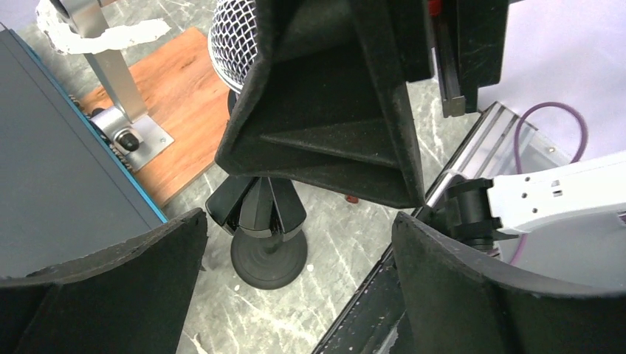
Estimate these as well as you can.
Guess how far pixel (559,26) is from the lens. A rough figure will do. Answer in a sentence. Pixel (559,26) lies at roughly 45 cm from the camera.
Find the distance between pixel (17,84) and the camera. A rough figure will do. Answer in a sentence. The z-distance from the camera to pixel (17,84) is 44 cm.
At what distance from the camera does pixel (479,31) appear? A rough figure will do. Answer in a sentence. The distance between the lens and pixel (479,31) is 8 cm.
distance camera pixel (162,29)
A rough figure will do. Answer in a sentence. From the viewpoint of this photo, pixel (162,29) is 32 cm away.
camera to pixel (505,202) distance pls
A rough figure will do. Answer in a sentence. From the viewpoint of this photo, pixel (505,202) is 35 cm away.
What's the camera's distance to pixel (565,118)? A rough figure will do. Answer in a sentence. The range from the camera to pixel (565,118) is 55 cm.
distance from camera to pixel (445,62)? A rough figure will do. Answer in a sentence. Measured from the camera, pixel (445,62) is 9 cm away.
